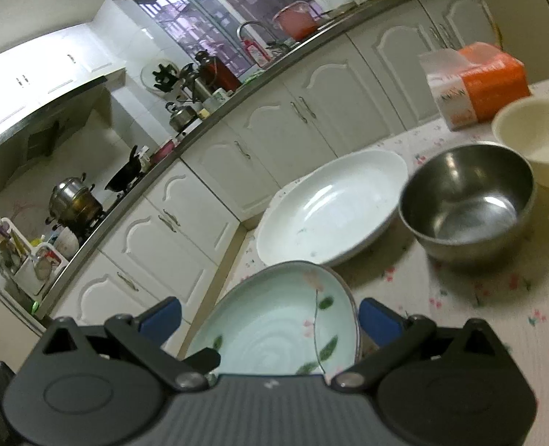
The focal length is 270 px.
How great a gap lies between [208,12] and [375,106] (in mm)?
1320

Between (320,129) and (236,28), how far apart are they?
0.993 metres

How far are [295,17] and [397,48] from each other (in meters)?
0.666

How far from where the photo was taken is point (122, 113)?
1.607 m

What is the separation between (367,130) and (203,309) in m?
1.196

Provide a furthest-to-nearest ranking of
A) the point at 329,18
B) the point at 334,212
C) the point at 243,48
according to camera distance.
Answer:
the point at 243,48, the point at 329,18, the point at 334,212

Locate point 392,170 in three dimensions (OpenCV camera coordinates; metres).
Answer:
(0.133, -0.061, 0.288)

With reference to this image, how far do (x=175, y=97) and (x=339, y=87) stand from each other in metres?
1.179

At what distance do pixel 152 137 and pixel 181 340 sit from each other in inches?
52.90

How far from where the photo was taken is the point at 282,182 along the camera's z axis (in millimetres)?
1533

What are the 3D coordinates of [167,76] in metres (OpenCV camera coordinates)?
(-0.734, -1.025, 1.608)

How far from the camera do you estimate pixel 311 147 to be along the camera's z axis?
4.454 ft

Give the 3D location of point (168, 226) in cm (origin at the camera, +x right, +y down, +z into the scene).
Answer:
(-53.4, 1.5, 132.0)

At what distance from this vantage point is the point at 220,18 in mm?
1461

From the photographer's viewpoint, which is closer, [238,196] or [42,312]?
[42,312]

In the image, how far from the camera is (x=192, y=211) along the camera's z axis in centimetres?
148.5

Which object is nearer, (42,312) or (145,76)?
(42,312)

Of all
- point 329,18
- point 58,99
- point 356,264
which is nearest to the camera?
point 356,264

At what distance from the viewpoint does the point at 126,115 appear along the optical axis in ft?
5.296

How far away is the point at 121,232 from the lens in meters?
1.094

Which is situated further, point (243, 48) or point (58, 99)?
point (243, 48)

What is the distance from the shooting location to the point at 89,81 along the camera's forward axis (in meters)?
1.218

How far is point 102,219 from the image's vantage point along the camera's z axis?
3.623 feet
